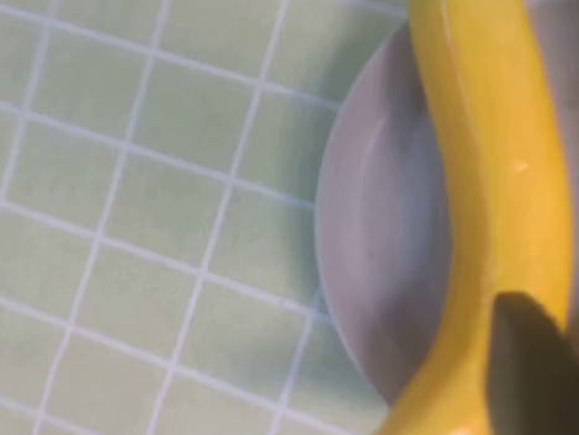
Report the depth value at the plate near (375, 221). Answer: approx. 28.7 cm
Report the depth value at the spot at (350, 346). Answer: approx. 27.9 cm
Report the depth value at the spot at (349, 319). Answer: approx. 28.1 cm
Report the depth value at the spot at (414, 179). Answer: approx. 28.4 cm
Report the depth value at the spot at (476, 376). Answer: approx. 22.8 cm
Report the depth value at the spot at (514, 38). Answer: approx. 23.3 cm
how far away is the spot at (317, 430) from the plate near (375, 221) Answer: approx. 8.6 cm
